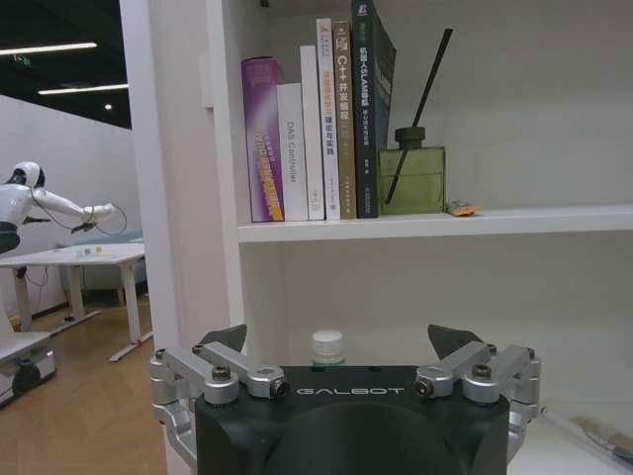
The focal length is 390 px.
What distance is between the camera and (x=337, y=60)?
1.500 feet

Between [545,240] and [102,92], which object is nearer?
[545,240]

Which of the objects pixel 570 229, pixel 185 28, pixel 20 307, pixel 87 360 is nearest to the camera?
pixel 570 229

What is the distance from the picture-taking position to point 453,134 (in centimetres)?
62.9

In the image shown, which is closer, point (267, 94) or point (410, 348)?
point (267, 94)

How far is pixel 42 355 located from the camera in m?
2.42

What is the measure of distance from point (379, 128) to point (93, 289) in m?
4.27

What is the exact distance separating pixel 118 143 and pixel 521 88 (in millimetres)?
5114

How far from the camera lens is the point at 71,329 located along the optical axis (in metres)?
3.37

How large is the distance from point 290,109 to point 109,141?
4.95 metres

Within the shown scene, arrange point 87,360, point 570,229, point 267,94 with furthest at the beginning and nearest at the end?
point 87,360, point 267,94, point 570,229

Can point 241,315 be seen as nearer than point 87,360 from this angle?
Yes

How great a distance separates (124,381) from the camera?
238.7cm

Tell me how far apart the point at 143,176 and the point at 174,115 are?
0.12m

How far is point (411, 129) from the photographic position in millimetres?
519

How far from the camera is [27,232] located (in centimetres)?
350.2

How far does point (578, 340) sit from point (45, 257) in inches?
132.41

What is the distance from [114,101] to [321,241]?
576.2 cm

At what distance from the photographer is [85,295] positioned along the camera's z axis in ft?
13.69

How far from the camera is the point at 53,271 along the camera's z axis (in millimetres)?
3820

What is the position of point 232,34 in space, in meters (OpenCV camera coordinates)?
(-0.099, -0.244, 0.449)

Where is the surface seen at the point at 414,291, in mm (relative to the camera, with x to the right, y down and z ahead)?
(167, 83, 669)

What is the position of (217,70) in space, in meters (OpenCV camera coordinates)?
(-0.110, -0.189, 0.423)
